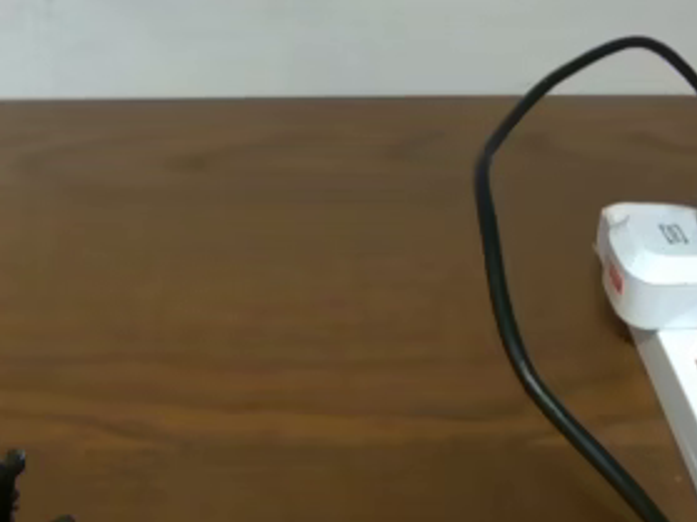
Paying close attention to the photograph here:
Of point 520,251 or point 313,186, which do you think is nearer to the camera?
point 520,251

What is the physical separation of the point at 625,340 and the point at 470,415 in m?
0.089

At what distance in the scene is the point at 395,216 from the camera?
47.0 centimetres

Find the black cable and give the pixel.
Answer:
[533,378]

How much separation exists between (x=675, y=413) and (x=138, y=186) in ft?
1.116

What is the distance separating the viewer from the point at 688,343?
0.329 meters

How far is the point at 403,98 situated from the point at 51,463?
1.254 ft

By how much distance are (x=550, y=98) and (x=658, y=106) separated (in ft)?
0.261

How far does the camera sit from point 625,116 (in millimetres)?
572

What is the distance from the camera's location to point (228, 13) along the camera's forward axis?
58.4 cm

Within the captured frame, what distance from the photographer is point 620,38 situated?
0.582 metres

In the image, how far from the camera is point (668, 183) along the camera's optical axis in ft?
1.605

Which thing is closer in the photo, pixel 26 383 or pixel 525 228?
pixel 26 383

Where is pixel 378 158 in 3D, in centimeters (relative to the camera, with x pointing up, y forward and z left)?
(6.8, 53.2, -2.0)

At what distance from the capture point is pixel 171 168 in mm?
528

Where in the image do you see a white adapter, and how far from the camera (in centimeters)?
[680,258], 32.8 centimeters

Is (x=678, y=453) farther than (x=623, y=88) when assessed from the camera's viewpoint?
No

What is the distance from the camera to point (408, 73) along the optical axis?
0.606 metres

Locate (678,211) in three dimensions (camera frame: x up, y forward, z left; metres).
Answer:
(0.022, 0.349, -0.146)
